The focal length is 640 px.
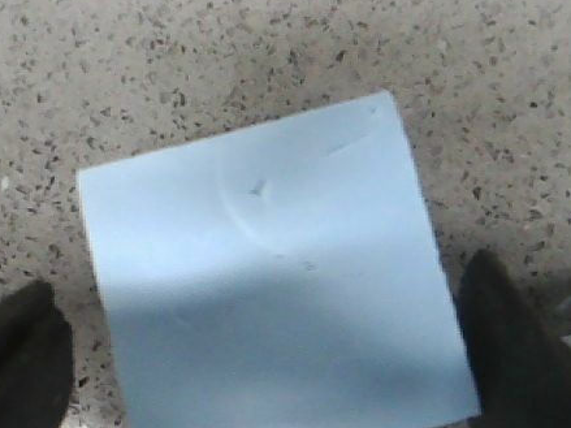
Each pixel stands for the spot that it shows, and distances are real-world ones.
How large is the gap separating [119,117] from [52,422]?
0.095 metres

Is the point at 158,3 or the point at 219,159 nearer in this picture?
the point at 219,159

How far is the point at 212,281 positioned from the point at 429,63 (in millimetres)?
100

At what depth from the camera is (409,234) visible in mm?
113

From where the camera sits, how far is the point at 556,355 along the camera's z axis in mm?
85

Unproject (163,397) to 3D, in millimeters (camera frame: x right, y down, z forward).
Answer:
(-21, 31, 109)

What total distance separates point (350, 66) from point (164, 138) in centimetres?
5.5

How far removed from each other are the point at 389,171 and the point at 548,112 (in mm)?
85

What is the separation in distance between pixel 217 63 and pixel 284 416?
0.336 feet

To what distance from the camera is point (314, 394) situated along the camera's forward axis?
11.0 cm

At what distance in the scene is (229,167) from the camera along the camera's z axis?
0.113 m

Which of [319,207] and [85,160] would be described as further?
[85,160]

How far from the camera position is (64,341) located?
100mm

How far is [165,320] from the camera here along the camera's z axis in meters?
0.110

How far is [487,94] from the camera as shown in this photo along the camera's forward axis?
17.7cm

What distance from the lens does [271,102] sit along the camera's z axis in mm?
175

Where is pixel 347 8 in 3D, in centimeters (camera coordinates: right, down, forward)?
(1.8, -5.8, 17.8)

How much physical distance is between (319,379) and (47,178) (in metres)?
0.099

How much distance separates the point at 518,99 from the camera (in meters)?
0.177

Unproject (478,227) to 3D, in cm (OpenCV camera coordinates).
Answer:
(5.2, 0.3, 17.3)

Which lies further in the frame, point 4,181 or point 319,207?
point 4,181
